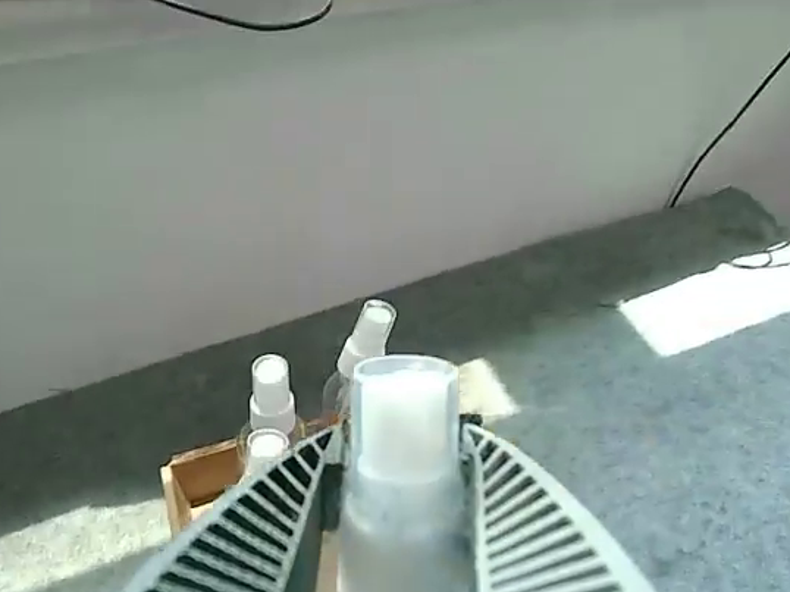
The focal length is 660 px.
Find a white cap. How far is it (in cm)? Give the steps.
Position in the image: (369, 337)
Opposite edges: (353, 333), (386, 349)
Span in the image = √((386 − 353)² + (349 − 333)²) = 37 px
True span ≈ 2.0 cm
Depth = focal length × true span ÷ span in the image = 660 × 2.0 ÷ 37 = 35.7 cm
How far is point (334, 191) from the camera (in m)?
0.486
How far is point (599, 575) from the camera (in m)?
0.083
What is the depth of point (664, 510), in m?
0.422
